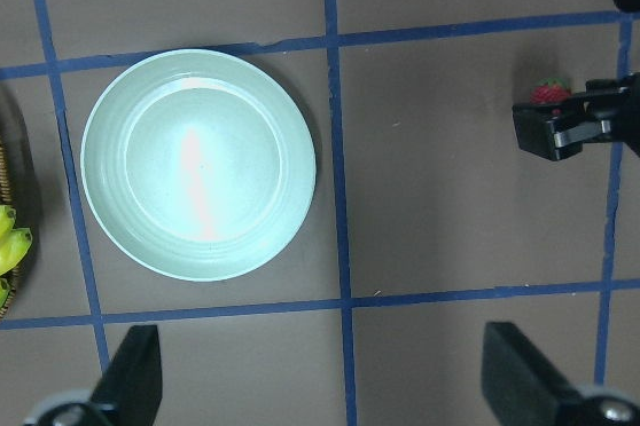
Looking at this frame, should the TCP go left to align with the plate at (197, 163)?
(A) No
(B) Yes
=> (B) Yes
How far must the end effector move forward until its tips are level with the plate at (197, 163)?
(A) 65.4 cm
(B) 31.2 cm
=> (B) 31.2 cm
